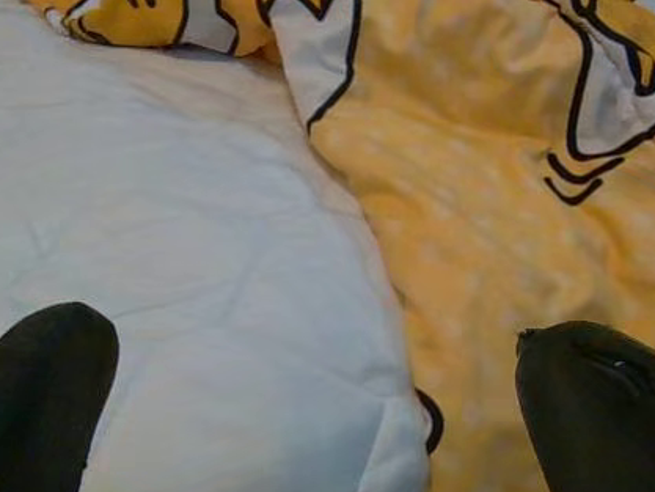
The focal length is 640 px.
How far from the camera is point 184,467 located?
0.286 meters

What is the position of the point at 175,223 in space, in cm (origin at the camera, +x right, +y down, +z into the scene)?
(-9.5, -1.4, 39.6)

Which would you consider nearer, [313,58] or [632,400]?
[632,400]

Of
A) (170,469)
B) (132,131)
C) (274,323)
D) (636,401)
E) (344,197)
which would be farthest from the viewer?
(132,131)

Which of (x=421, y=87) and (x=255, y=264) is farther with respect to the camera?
(x=421, y=87)

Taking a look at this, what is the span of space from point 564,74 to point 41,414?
40.0cm

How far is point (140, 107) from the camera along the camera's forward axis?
1.638 ft

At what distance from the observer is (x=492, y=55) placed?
419mm

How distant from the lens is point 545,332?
0.332ft

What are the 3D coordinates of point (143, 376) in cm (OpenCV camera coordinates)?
(-9.2, 6.5, 31.1)

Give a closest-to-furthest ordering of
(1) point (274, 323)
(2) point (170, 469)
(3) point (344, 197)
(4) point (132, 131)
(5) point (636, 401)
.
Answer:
(5) point (636, 401)
(2) point (170, 469)
(1) point (274, 323)
(3) point (344, 197)
(4) point (132, 131)

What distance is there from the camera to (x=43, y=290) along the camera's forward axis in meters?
0.352

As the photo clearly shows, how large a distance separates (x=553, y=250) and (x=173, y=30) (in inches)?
14.39

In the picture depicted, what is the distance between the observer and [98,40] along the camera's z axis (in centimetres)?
57.9

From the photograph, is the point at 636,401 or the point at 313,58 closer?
the point at 636,401

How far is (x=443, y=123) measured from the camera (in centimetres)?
44.3

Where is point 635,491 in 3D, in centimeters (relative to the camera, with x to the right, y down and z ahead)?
(3.4, 2.7, 7.3)

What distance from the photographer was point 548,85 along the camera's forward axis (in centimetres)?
41.2

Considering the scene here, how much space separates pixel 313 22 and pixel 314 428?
278 millimetres

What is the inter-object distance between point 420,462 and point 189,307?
14.5 cm

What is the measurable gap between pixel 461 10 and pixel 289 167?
0.470 feet

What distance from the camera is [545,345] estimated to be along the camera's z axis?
98mm
